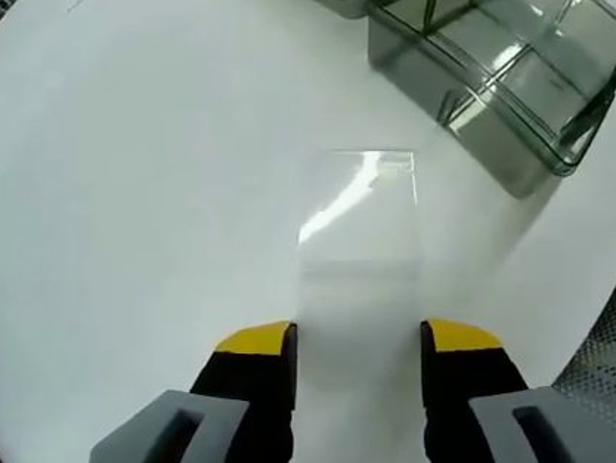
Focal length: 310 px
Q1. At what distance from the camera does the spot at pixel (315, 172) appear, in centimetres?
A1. 14.2 centimetres

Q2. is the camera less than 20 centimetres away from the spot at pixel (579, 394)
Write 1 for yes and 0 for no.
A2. 1

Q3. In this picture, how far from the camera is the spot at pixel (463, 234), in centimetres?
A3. 12.7 centimetres

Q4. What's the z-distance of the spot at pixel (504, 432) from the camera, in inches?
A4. 1.8 inches

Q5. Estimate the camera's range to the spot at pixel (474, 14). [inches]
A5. 5.8 inches

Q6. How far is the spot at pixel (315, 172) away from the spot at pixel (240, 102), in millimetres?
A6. 60 millimetres

